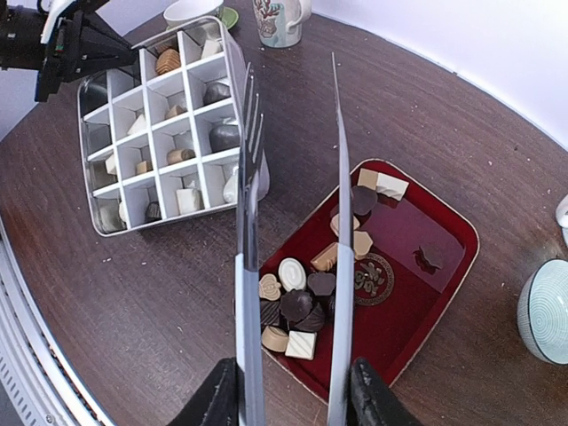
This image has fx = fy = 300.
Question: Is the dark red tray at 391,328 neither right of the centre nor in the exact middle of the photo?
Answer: no

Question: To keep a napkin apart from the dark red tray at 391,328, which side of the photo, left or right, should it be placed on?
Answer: left

